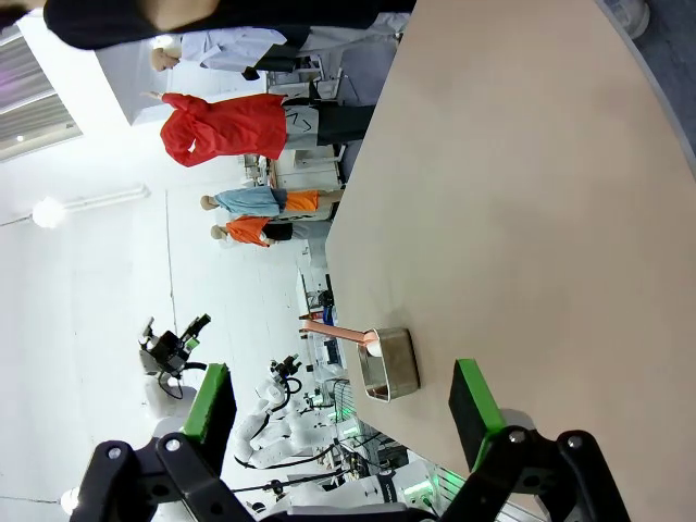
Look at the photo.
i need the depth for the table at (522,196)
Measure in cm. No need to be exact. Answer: 31 centimetres
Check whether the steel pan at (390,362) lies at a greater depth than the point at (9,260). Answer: No
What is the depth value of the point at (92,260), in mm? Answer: 4733 millimetres
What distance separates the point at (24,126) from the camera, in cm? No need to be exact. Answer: 376 centimetres
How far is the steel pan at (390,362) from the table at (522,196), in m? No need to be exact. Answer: 0.37 metres
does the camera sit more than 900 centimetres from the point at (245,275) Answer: No
